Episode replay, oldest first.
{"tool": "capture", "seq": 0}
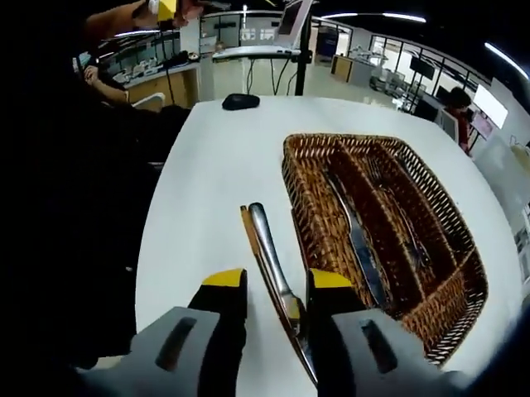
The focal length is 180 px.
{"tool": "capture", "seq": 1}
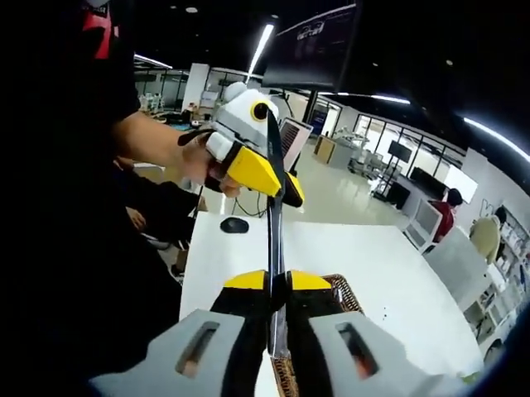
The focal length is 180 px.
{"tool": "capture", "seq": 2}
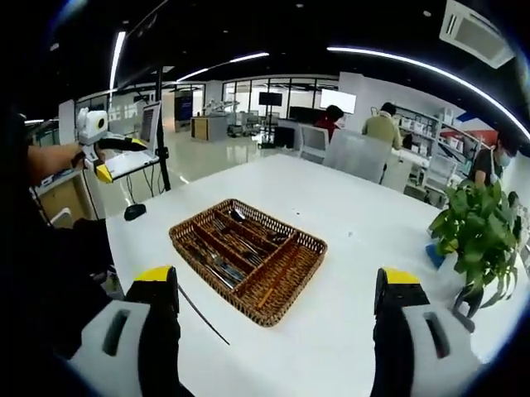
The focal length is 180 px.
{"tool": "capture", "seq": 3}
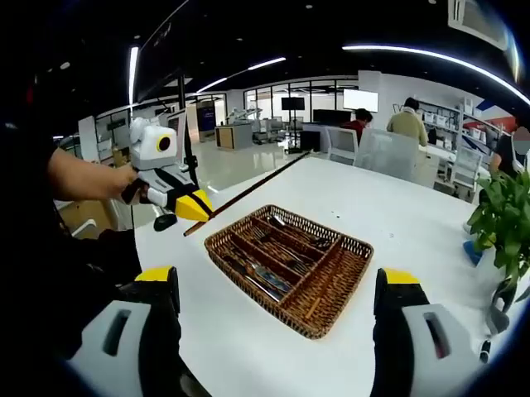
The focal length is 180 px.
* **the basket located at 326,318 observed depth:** 25.8 centimeters.
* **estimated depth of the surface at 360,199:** 67.0 centimeters.
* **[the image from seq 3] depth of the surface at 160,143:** 21.4 centimeters.
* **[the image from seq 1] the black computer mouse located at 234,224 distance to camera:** 59.1 centimeters.
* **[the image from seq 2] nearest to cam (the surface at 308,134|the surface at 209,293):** The surface at 209,293.
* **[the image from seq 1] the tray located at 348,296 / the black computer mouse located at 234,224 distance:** 44.2 centimeters.
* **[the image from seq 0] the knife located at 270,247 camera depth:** 18.6 centimeters.
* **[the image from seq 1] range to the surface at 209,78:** 558.1 centimeters.
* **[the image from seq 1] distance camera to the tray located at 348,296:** 42.0 centimeters.
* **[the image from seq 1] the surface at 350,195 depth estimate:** 375.6 centimeters.
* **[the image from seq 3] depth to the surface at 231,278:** 35.4 centimeters.
